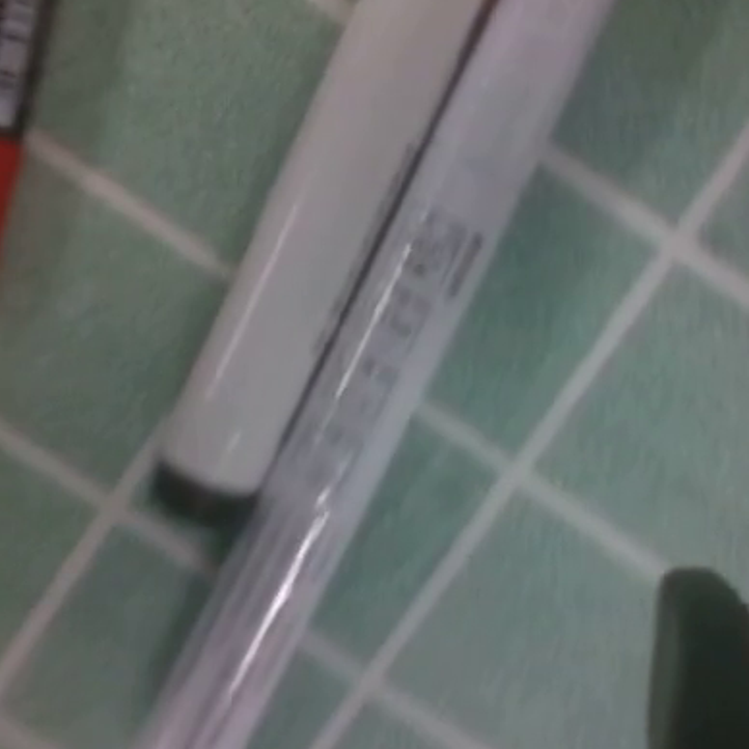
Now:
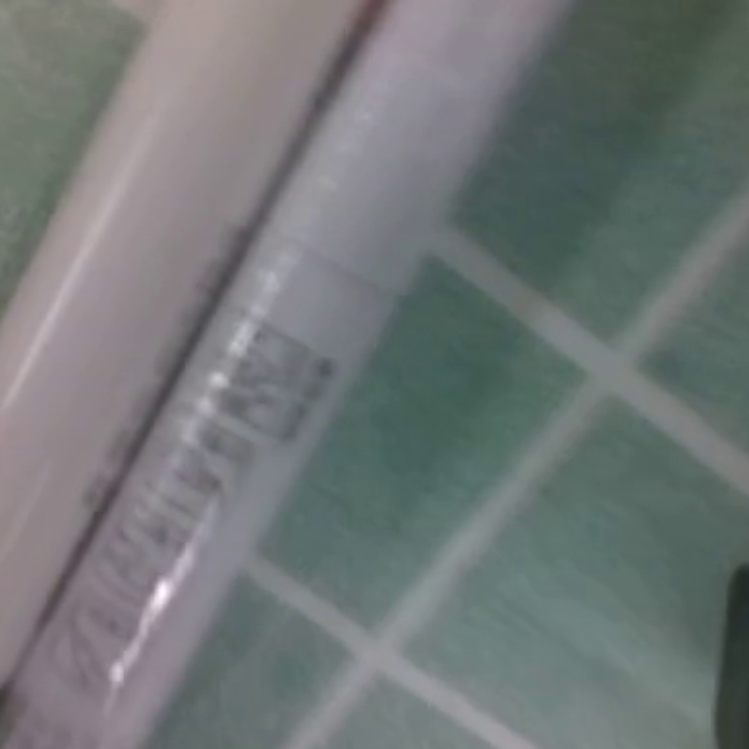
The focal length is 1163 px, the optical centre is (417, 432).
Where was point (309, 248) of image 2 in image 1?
[463, 153]
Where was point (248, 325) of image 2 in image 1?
[423, 212]
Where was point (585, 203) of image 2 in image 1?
[652, 123]
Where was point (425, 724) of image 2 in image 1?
[555, 526]
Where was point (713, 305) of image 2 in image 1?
out of view
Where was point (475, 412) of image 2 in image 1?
[580, 282]
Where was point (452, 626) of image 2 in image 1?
[571, 448]
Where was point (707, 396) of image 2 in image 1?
out of view
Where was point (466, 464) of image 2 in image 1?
[575, 322]
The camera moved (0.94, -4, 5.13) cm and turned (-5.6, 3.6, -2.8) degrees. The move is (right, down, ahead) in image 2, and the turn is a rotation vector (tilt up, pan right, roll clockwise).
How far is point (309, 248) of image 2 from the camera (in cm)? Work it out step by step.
In image 1: (463, 153)
Lens distortion: small
Corrected for the turn = (463, 153) rotated by (5.6, -3.6, 2.8) degrees = (407, 31)
Shift in y = 31 - 248 = -217 px
Pixels from centre = 31 - 432 = -401 px
Depth = (focal length * move down - pixels from centre * move ahead) / shift = (1163 * (-4) - (-401) * 5.13) / (-217) = (-4652 - (-2057.13)) / (-217) = -2594.87 / (-217) = 12.0 cm
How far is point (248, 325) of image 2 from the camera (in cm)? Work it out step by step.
In image 1: (423, 212)
Lens distortion: small
Corrected for the turn = (423, 212) rotated by (5.6, -3.6, 2.8) degrees = (363, 90)
Shift in y = 90 - 325 = -235 px
Pixels from centre = 90 - 432 = -342 px
Depth = (focal length * move down - pixels from centre * move ahead) / shift = (1163 * (-4) - (-342) * 5.13) / (-235) = (-4652 - (-1754.46)) / (-235) = -2897.54 / (-235) = 12.3 cm
